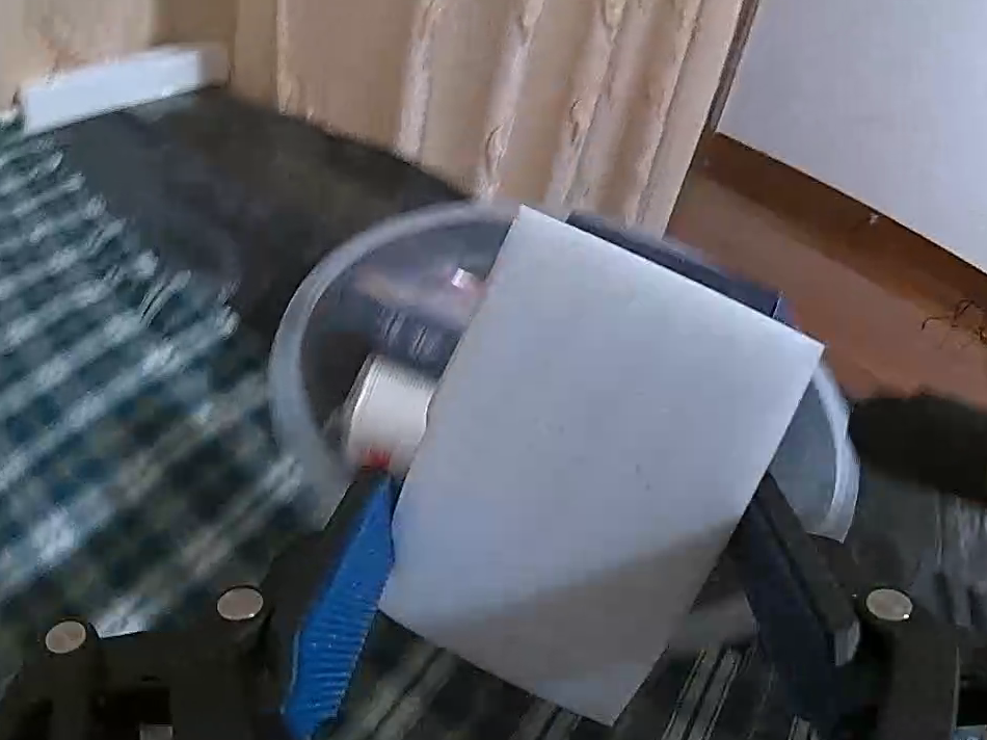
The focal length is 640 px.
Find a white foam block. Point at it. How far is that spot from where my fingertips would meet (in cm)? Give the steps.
Where the fingertips would meet: at (557, 478), depth ≈ 13.1 cm
White foam block: at (612, 412), depth ≈ 10.5 cm
Forward = object depth - fingertip depth = 10.5 - 13.1 = -2.6 cm
Right of the fingertips ≈ 0.9 cm
Down from the fingertips ≈ -1.8 cm
Straight-line distance = √(forward² + right² + down²) = √((-2.6)² + 0.9² + (-1.8)²) = 3.3 cm
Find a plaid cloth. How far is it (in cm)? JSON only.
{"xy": [63, 458], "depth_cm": 16.9}
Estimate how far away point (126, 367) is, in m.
0.210
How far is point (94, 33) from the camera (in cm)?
36.7
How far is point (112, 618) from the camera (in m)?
0.139
